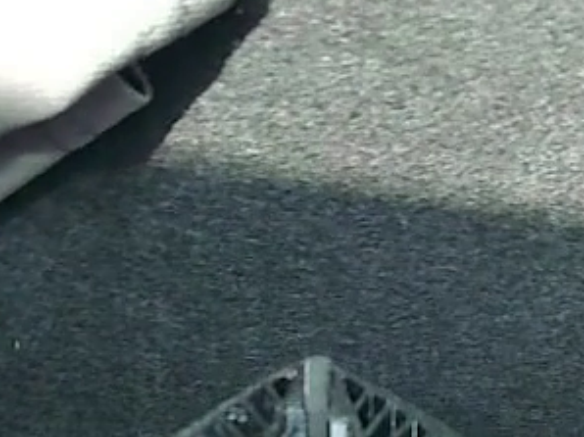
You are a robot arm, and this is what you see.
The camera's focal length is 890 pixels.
the surface at 177,144 depth: 18 centimetres
the surface at 481,255 z distance from camera: 18 centimetres
camera-to-surface at 385,232 distance: 18 centimetres
camera-to-surface at 83,112 distance: 18 centimetres
depth at the surface at 189,357: 20 centimetres
